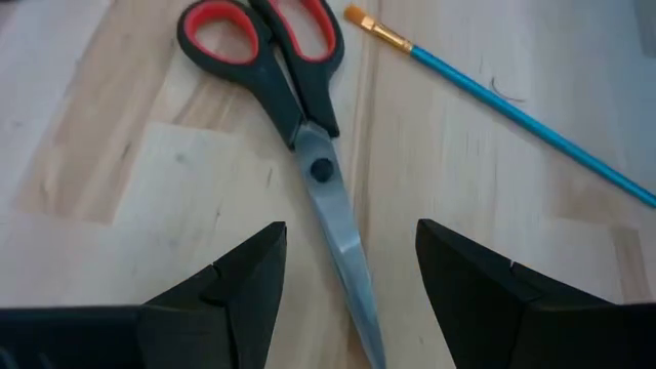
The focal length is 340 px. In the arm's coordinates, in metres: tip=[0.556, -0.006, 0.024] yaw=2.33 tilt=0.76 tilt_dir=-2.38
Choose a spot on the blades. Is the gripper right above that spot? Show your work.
Blades: at (343, 246)
Spot straight below the gripper: (353, 254)
Offset right in the image ≈ -0.004 m
Offset up in the image ≈ 0.003 m
Image right, in the arm's axes = (cos(yaw), sin(yaw)) = (cos(2.33), sin(2.33)) = (-0.688, 0.725)
Image up, in the arm's axes = (-sin(yaw), cos(yaw)) = (-0.725, -0.688)
Move = offset right * image right + offset up * image up = -0.004 * (-0.688, 0.725) + 0.003 * (-0.725, -0.688) = (0.001, -0.005) m
New position = tip + move = (0.556, -0.006) + (0.001, -0.005) = (0.557, -0.011) m
Distance to move = sqrt(0.001^2 + (-0.005)^2) = 0.005 m
Lined up (within 0.02 m)? 0.005 < 0.02, so yes
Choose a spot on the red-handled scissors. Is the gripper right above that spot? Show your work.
Red-handled scissors: at (306, 133)
Spot straight below the gripper: (353, 254)
Offset right in the image ≈ -0.019 m
Offset up in the image ≈ 0.051 m
Image right, in the arm's axes = (cos(yaw), sin(yaw)) = (cos(2.33), sin(2.33)) = (-0.688, 0.725)
Image up, in the arm's axes = (-sin(yaw), cos(yaw)) = (-0.725, -0.688)
Move = offset right * image right + offset up * image up = -0.019 * (-0.688, 0.725) + 0.051 * (-0.725, -0.688) = (-0.024, -0.049) m
New position = tip + move = (0.556, -0.006) + (-0.024, -0.049) = (0.532, -0.055) m
Distance to move = sqrt((-0.024)^2 + (-0.049)^2) = 0.055 m
Lined up (within 0.02 m)? 0.055 >= 0.02, so no
